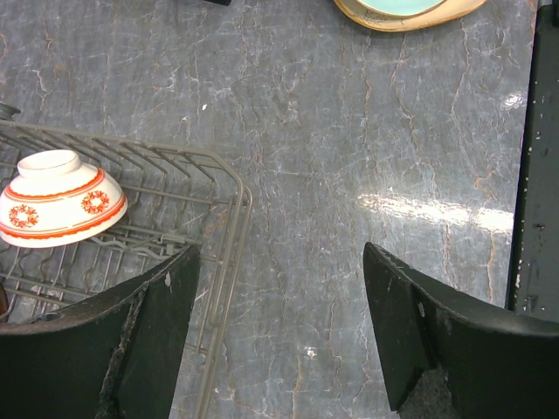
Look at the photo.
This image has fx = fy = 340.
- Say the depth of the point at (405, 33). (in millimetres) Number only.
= 392
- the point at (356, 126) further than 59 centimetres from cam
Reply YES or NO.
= NO
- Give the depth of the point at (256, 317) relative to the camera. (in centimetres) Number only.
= 35
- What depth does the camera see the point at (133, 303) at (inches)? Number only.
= 3
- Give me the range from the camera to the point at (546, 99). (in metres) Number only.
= 0.36
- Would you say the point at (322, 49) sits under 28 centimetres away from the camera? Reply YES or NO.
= NO
